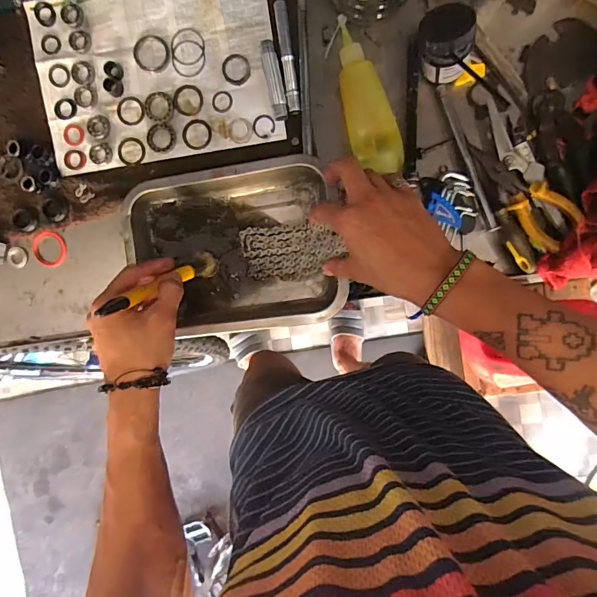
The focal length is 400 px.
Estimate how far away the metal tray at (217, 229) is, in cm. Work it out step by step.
Opposite edges: (122, 229), (327, 192)
True span ≈ 24.9 cm
Span in the image = √((327 - 122)² + (229 - 192)²) = 208 px
Distance = focal length × true span / span in the image = 400 × 24.9 / 208 = 47.9 cm
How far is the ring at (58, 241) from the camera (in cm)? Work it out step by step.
Opposite edges: (49, 230), (49, 267)
True span ≈ 4.9 cm
Span in the image = 267 - 230 = 37 px
Distance = focal length × true span / span in the image = 400 × 4.9 / 37 = 53.0 cm
